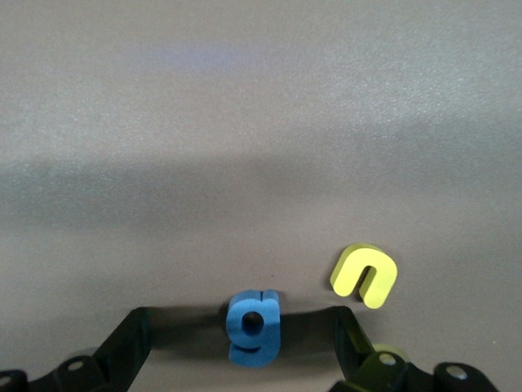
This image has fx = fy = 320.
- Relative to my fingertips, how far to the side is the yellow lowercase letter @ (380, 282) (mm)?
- 60 mm right
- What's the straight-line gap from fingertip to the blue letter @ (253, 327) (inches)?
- 1.0 in
